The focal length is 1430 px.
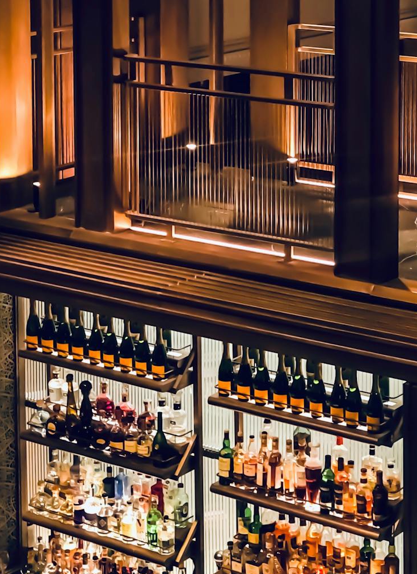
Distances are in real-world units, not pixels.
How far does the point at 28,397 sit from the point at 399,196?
2.04 metres

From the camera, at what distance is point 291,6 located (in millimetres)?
7029

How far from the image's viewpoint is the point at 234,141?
6.16 m

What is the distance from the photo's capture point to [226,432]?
6.27 metres

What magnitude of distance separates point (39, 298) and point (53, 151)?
74cm

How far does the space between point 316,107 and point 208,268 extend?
34.5 inches

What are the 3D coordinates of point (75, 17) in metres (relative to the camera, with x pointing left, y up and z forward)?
(0.58, 1.16, 6.16)

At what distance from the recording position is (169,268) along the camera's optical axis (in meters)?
6.09

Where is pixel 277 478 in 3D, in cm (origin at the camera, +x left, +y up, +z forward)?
(-29, -80, 605)

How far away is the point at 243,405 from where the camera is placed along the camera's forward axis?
5959 mm

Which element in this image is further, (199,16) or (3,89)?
(199,16)

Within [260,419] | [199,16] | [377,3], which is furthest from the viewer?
[199,16]

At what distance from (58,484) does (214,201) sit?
1.71 m

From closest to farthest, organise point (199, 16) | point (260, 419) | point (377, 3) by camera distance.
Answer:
point (377, 3) < point (260, 419) < point (199, 16)

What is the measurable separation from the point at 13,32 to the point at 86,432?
6.11 ft

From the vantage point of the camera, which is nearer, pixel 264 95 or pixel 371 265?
pixel 371 265

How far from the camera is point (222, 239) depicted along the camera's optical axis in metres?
6.13

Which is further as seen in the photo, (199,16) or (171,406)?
(199,16)

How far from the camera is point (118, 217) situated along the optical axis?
634cm

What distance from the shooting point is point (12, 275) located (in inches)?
247

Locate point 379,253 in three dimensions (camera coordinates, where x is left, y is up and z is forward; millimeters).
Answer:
(-653, 127, 5450)

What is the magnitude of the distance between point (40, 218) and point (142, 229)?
54 centimetres

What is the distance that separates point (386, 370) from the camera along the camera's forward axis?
5135mm
